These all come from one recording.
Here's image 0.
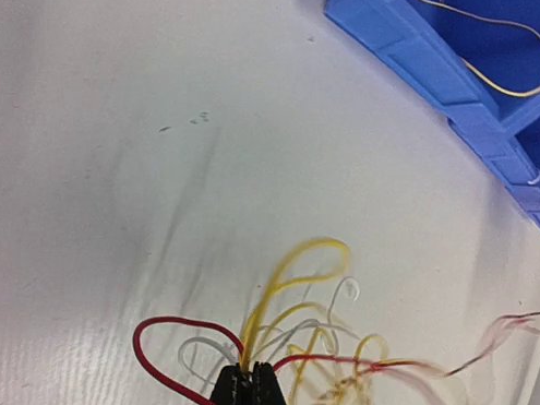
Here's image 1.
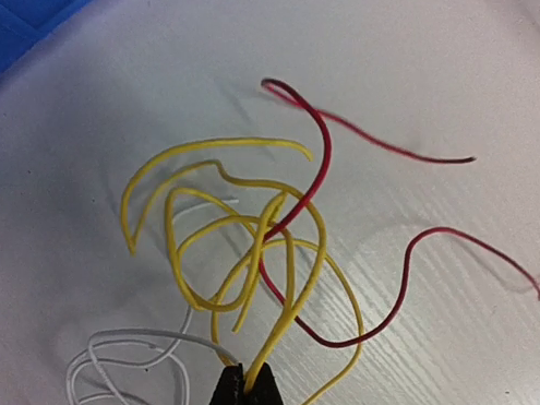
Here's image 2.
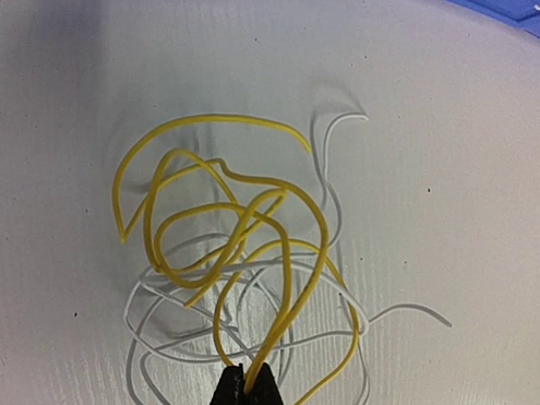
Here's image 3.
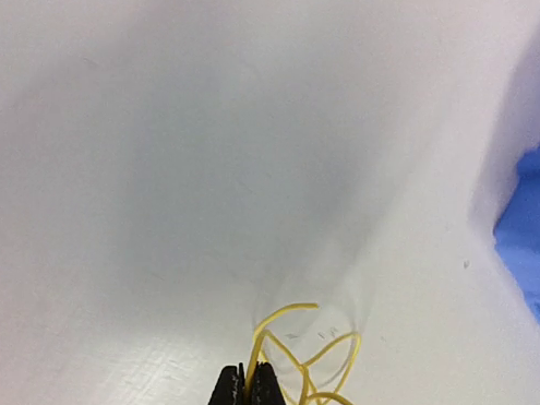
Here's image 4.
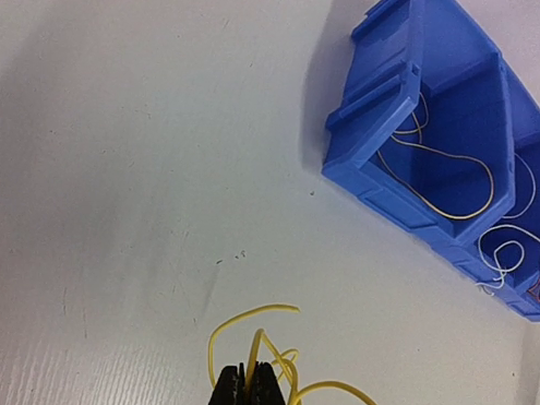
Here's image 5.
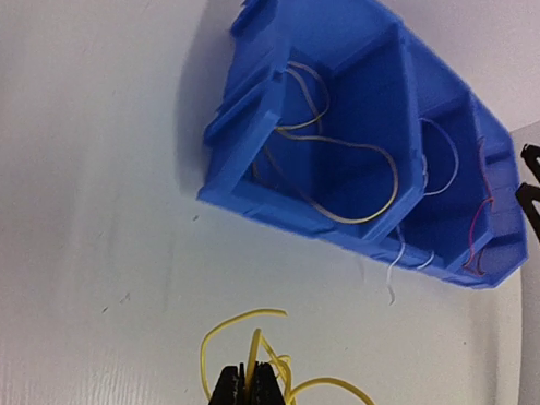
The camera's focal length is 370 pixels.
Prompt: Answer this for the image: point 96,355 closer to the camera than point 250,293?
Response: Yep.

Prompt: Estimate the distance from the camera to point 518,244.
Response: Approximately 45.3 centimetres.

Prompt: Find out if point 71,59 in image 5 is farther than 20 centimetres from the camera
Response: Yep.

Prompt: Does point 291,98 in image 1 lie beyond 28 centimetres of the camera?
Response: Nope.

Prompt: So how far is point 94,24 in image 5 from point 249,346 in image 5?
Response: Approximately 31.1 centimetres.

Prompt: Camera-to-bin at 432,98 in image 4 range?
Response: Approximately 43.0 centimetres.

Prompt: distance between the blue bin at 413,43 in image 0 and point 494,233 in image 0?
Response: Approximately 26.9 centimetres.

